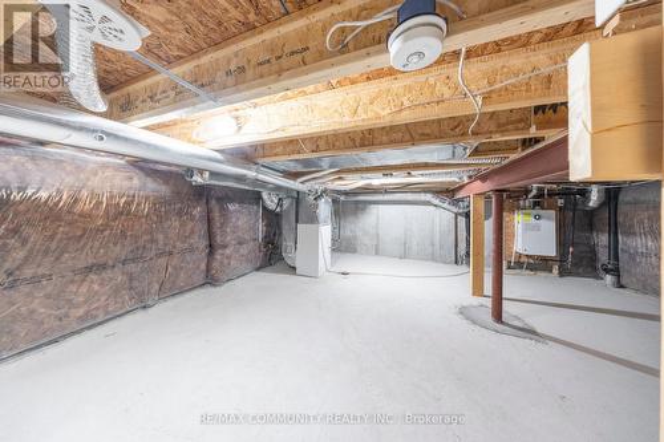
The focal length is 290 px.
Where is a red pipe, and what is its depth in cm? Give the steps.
Position in the image: (497, 258)
Endpoints: (496, 321), (498, 193)
Size in pixels = √((498 − 496)² + (321 − 193)²) = 128 px
True size ≈ 194.9 cm
Depth = focal length × true size / size in pixels = 290 × 194.9 / 128 = 441.6 cm
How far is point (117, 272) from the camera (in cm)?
415.0
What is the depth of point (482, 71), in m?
2.370
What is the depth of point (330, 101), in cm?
285.4
